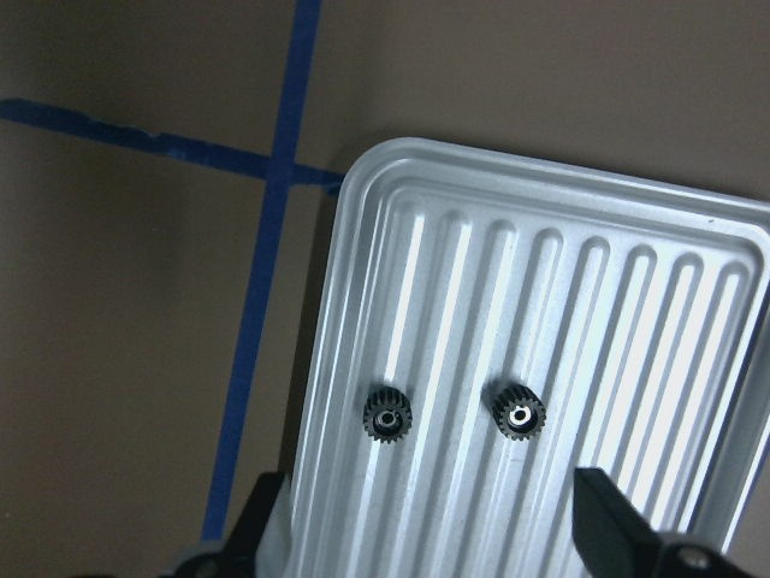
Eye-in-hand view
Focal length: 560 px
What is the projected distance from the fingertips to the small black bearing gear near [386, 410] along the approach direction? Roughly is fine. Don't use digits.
eight centimetres

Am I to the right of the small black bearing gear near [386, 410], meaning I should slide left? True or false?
true

